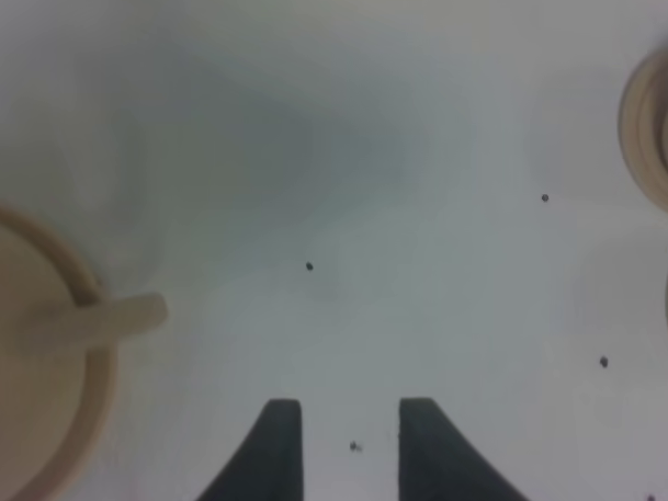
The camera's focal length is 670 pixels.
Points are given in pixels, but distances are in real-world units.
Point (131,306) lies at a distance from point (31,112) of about 7.8 centimeters.
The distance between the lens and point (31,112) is 23.8 centimeters.
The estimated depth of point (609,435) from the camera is 26.8 centimeters.
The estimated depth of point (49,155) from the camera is 23.9 centimeters.
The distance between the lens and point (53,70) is 24.0 centimeters.
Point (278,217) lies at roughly 24.8 centimeters from the camera.
